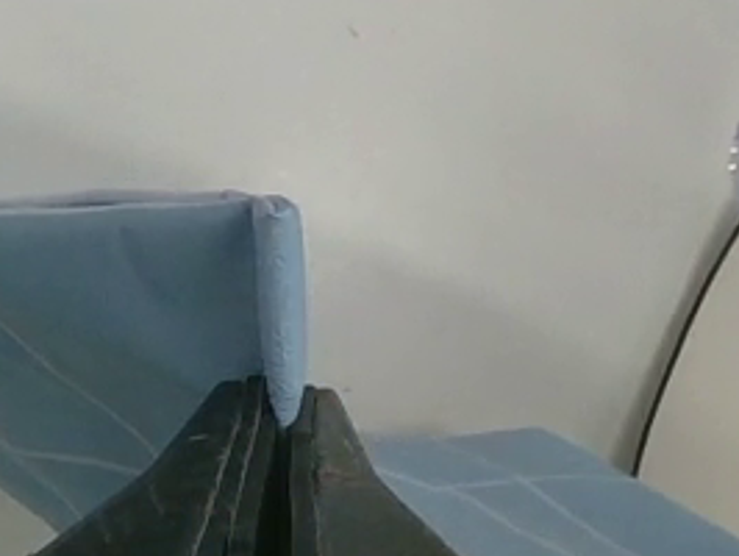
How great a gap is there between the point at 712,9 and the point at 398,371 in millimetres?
309

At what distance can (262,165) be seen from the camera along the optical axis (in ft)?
1.591

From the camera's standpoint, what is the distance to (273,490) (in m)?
0.114

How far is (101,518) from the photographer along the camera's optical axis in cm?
9.3

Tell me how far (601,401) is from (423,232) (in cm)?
17.0

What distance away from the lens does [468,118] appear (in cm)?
55.5

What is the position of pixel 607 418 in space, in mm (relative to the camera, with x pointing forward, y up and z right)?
(642, -82, 138)

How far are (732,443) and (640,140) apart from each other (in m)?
0.217

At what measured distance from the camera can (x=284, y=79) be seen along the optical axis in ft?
1.601

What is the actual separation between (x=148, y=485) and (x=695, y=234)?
24.24 inches

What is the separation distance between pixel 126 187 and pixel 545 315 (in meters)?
0.258

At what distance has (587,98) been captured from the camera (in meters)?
0.607

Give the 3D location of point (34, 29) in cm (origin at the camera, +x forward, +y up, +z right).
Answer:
(41.7, 9.7, -13.0)

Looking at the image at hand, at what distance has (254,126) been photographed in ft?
1.575

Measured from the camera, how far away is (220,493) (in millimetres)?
99

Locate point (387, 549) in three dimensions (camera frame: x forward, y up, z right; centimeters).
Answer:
(8.8, -2.2, 0.1)

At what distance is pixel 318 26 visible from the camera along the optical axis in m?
0.496

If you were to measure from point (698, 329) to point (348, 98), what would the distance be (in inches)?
11.62
